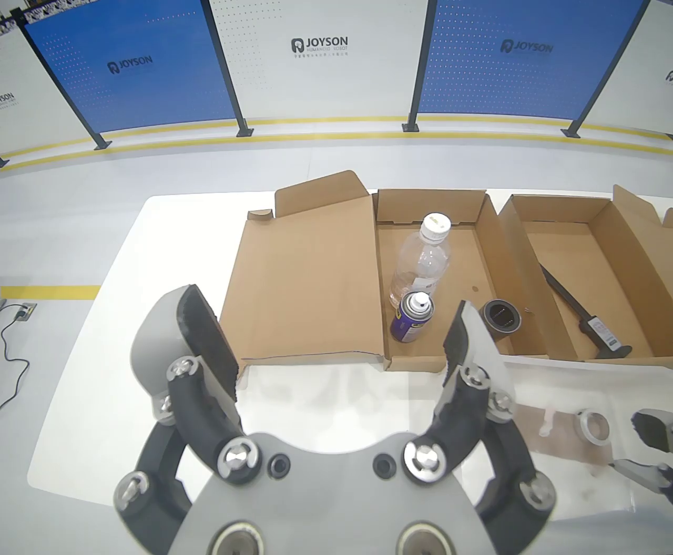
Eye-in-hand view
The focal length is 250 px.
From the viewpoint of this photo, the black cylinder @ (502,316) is 13.8 inches away.
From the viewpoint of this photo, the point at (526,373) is 14.3 inches away.
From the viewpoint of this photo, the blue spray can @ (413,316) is 12.4 inches away.
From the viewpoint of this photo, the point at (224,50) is 68.6 inches away.
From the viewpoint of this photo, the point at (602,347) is 14.3 inches away.
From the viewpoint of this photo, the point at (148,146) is 87.3 inches away.
